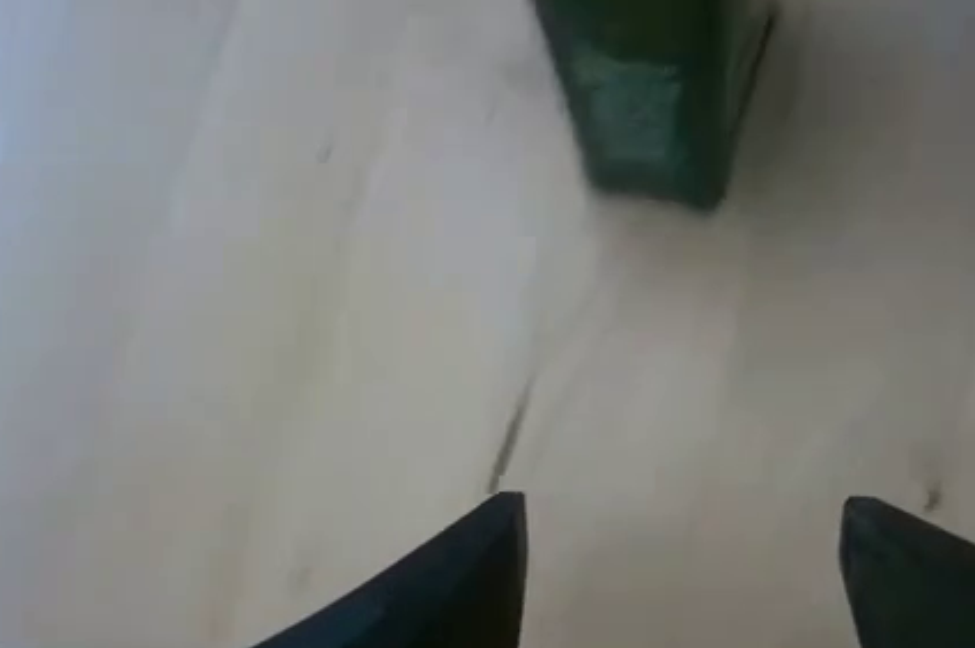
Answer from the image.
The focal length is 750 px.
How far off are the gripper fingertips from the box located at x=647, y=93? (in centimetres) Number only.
7.3
